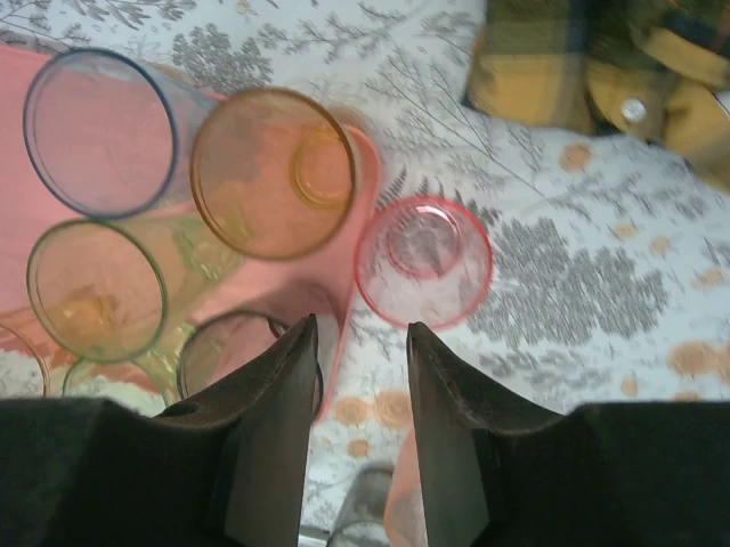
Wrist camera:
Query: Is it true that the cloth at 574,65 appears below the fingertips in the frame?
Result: No.
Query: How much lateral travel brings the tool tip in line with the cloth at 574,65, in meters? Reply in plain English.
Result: The left-right offset of the cloth at 574,65 with respect to the end effector is 0.123 m right.
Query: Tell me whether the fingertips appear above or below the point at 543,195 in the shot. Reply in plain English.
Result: The fingertips appear below the point at 543,195 in the shot.
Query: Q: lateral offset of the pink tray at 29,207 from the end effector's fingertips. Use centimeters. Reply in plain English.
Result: Centering the tool tip on the pink tray at 29,207 calls for a sideways translation of 29.7 cm left.
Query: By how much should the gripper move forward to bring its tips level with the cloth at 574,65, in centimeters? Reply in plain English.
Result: The axial distance from the jaws to the cloth at 574,65 is 18.2 cm.
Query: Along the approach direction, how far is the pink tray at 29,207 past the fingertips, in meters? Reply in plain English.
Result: The approach depth from the fingertips to the pink tray at 29,207 is about 0.212 m.
